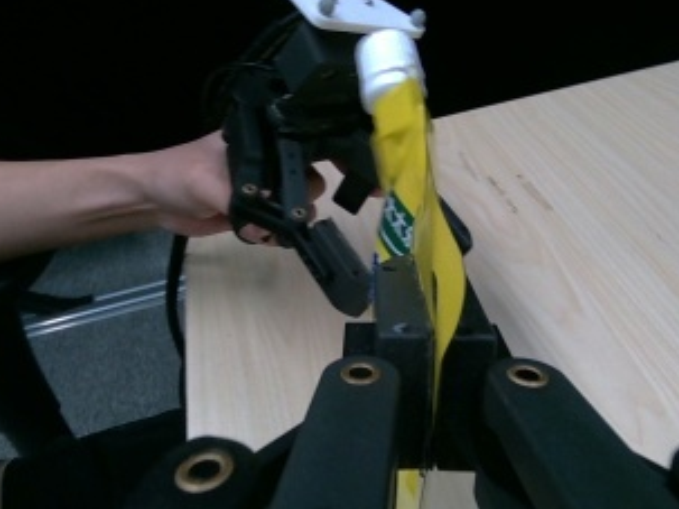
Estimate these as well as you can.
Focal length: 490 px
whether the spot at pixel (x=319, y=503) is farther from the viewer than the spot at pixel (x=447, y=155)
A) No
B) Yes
A
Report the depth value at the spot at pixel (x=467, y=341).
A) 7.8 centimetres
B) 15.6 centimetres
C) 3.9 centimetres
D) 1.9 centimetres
A
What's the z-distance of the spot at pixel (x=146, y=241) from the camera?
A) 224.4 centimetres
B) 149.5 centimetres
B
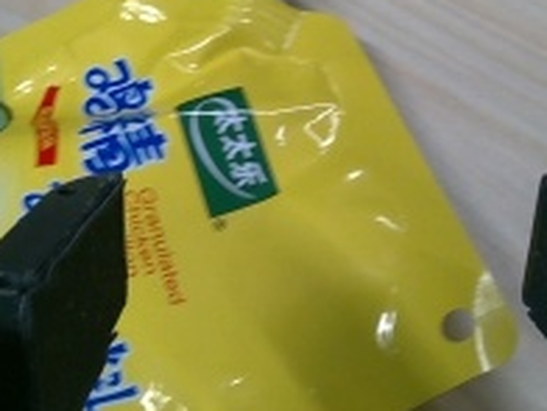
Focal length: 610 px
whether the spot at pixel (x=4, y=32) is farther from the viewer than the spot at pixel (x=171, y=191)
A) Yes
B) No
A
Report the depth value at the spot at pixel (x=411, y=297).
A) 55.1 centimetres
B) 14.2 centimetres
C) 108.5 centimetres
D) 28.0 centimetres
B
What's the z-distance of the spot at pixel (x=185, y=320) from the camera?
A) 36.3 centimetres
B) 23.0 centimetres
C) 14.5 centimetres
C
